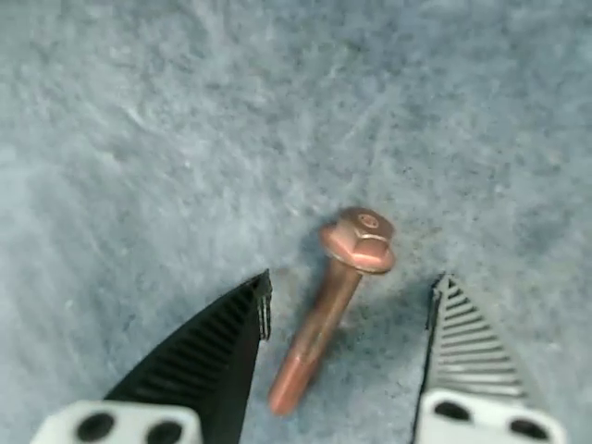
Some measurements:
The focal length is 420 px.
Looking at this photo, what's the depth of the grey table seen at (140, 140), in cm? 11cm.
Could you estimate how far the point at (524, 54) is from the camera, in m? 0.09m.
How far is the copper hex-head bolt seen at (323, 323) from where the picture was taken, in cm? 12cm.
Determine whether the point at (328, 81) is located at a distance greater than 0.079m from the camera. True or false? True.
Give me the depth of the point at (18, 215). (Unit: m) 0.12m.
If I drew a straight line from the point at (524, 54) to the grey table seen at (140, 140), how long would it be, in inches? 4in.
